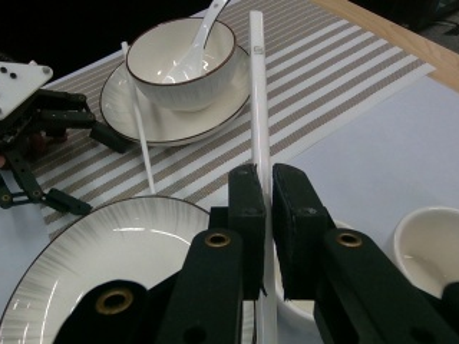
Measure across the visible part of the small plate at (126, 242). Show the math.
Physical span ~ 15.7 cm
Edge pixels: (3, 315), (197, 208)
Span in pixels = sqrt((197 - 3)**2 + (315 - 208)**2) = 222 px
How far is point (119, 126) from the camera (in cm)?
34.2
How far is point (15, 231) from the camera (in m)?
0.307
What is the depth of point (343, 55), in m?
0.394
